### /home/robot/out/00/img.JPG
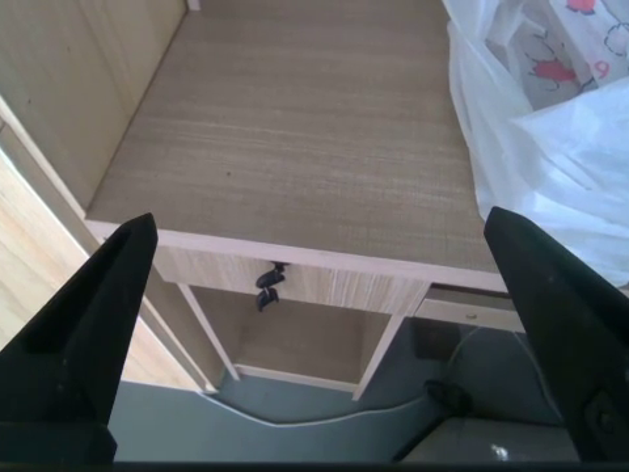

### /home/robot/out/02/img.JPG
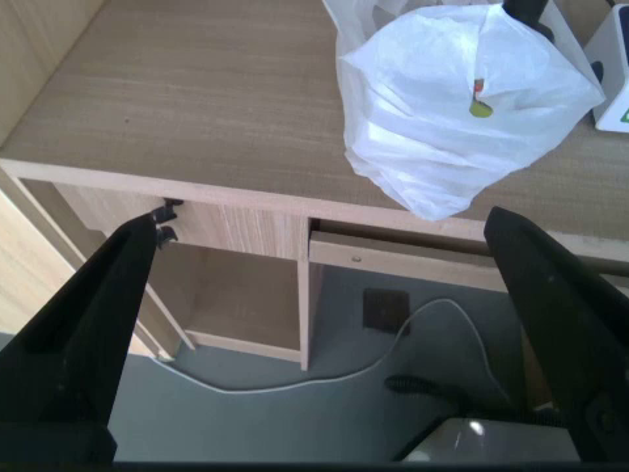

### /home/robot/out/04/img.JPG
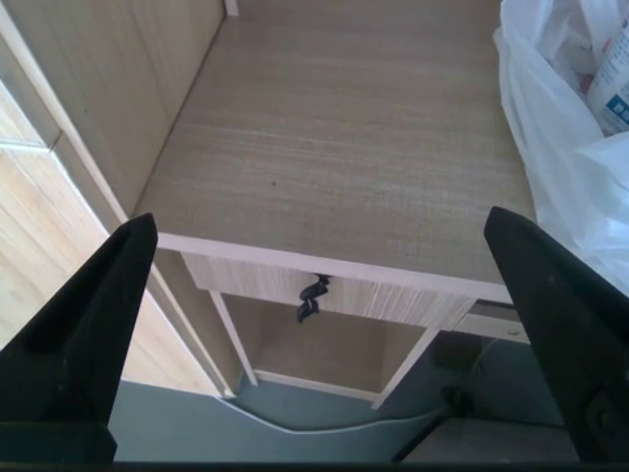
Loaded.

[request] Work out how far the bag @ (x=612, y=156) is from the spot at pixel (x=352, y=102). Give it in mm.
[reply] 208 mm
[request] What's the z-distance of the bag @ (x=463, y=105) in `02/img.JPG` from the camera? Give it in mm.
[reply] 269 mm
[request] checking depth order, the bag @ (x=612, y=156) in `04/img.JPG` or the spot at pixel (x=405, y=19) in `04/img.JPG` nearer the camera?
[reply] The bag @ (x=612, y=156) in `04/img.JPG`
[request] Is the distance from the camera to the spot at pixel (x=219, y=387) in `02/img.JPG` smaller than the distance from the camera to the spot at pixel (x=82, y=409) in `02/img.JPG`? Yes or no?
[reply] No
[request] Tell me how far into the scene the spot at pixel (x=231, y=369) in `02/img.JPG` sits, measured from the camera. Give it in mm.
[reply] 837 mm
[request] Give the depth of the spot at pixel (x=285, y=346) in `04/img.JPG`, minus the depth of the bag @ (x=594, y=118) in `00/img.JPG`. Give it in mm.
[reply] 536 mm
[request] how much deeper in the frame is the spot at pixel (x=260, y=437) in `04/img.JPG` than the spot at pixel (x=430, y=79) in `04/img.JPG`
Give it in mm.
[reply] 366 mm
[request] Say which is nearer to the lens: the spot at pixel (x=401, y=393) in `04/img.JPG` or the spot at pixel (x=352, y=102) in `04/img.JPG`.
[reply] The spot at pixel (x=352, y=102) in `04/img.JPG`
